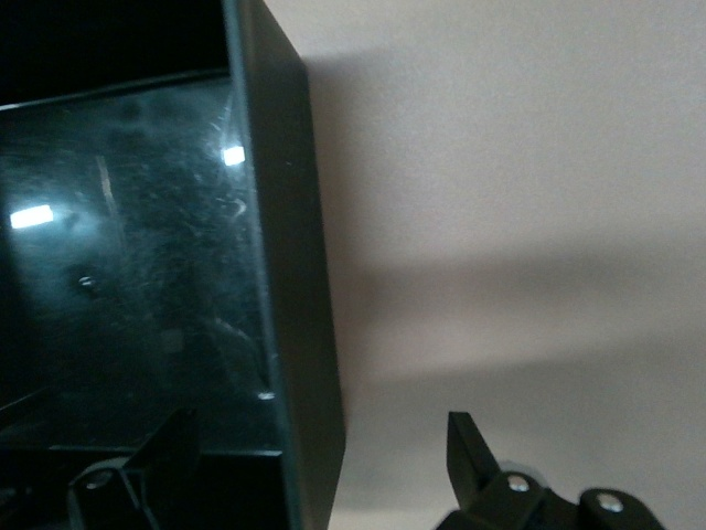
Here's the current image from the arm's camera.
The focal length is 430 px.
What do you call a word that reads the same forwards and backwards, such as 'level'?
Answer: A word that reads the same in both directions is called a palindrome.
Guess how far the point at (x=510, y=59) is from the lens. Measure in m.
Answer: about 0.208 m
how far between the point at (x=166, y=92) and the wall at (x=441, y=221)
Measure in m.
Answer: about 0.173 m
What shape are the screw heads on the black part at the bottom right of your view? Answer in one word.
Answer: Round
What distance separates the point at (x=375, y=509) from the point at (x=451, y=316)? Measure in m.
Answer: about 0.129 m
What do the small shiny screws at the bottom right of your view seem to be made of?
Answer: Silvery metal
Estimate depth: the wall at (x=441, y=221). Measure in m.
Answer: about 0.225 m
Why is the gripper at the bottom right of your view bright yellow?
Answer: The gripper part at the bottom right is black, not bright yellow.
